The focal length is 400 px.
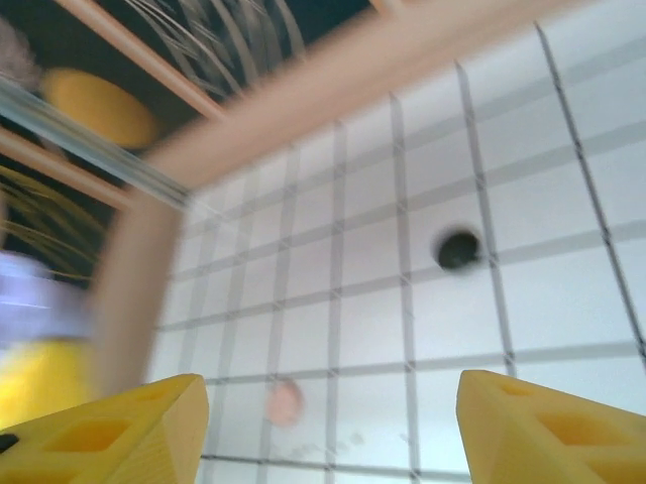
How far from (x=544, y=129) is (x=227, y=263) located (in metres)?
0.509

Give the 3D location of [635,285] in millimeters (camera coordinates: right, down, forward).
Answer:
(262, 33, 330)

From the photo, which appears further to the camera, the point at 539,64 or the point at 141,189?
the point at 141,189

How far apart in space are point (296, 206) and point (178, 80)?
0.283 metres

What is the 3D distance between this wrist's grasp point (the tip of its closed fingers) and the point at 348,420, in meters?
0.381

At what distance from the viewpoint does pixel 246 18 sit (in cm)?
54.6

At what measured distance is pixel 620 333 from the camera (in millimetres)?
324

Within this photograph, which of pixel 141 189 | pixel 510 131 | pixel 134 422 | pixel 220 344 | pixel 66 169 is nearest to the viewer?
pixel 134 422

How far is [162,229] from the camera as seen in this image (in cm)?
87.7

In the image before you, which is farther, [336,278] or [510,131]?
[336,278]

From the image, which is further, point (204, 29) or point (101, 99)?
point (101, 99)

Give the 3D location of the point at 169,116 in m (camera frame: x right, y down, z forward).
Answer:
(-0.278, -0.235, 0.719)

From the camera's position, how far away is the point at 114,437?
0.231 feet

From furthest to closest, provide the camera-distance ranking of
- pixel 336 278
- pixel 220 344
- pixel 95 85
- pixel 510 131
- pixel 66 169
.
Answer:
1. pixel 66 169
2. pixel 95 85
3. pixel 220 344
4. pixel 336 278
5. pixel 510 131

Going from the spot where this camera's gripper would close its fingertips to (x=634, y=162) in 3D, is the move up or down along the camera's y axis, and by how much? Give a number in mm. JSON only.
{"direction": "up", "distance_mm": 112}

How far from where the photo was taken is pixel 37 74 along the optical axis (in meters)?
0.650

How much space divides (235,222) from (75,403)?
0.586 metres

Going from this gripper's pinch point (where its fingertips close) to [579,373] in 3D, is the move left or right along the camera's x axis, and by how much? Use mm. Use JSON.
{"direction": "right", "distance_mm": 213}

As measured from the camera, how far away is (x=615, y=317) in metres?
0.330

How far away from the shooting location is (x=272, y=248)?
63.7 cm

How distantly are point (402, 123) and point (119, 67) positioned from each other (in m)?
0.454

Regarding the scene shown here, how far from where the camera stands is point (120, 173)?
82.0 cm

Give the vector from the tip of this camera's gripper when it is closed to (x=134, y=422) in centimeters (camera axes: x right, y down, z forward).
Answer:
(-3.4, -0.4, -2.5)

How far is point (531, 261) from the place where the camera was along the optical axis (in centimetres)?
38.9

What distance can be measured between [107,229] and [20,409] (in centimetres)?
71.8

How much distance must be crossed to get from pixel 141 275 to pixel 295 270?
0.400 meters

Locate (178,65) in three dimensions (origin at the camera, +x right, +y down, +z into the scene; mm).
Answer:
(-226, -284, 620)
